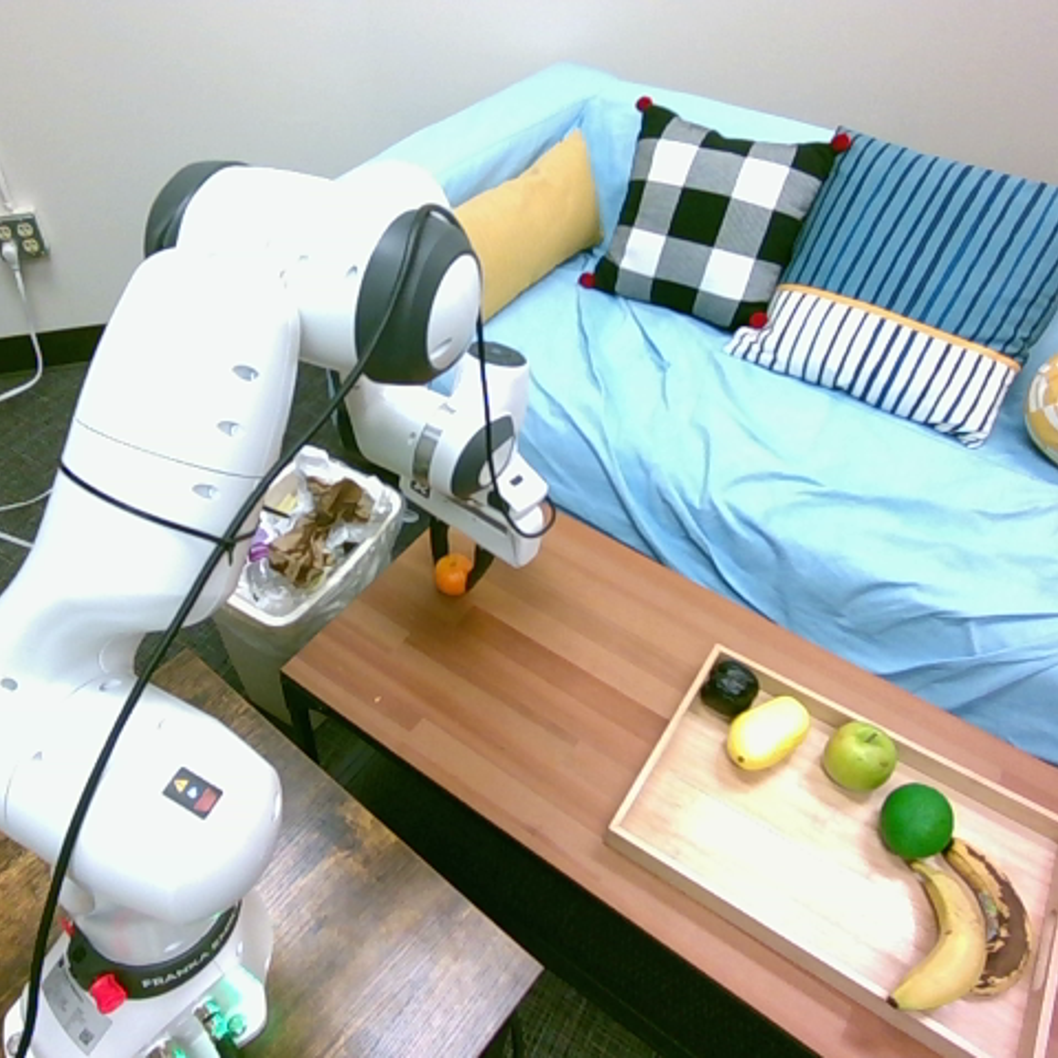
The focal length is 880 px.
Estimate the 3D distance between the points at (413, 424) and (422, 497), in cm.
22.7
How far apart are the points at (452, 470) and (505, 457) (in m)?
0.073
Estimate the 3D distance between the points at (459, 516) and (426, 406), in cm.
21.5
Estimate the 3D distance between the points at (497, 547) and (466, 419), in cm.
22.3
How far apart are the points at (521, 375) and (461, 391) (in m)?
0.071
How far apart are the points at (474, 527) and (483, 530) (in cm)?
1.4
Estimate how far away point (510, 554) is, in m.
1.057
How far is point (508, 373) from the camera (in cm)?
92.5
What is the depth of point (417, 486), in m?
1.117
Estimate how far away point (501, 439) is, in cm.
90.5
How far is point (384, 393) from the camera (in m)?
0.913
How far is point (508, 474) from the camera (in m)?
1.019
